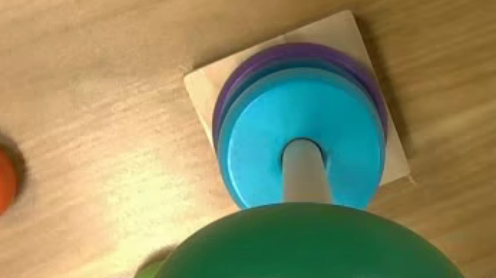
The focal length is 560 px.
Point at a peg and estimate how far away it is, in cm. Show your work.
Location: (304, 172)
Edge pixels: (283, 172), (324, 170)
Size in pixels = sqrt((324 - 283)^2 + (172 - 170)^2) = 41 px
Real size: about 1.3 cm
Distance from the camera = focal length * real size / size in pixels = 560 * 1.3 / 41 = 17.8 cm
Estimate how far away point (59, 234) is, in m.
0.290
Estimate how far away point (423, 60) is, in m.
0.281
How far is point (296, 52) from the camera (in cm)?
23.7
